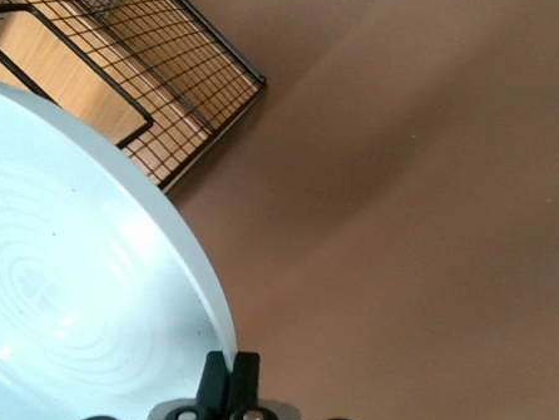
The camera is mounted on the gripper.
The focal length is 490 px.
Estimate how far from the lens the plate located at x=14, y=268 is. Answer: Looks like 20.7 cm.
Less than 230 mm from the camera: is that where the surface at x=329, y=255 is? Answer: No.
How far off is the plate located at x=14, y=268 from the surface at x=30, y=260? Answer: Looks like 1.3 cm.
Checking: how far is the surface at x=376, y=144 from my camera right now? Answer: Estimated at 46.8 cm.
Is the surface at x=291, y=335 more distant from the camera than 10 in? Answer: Yes.
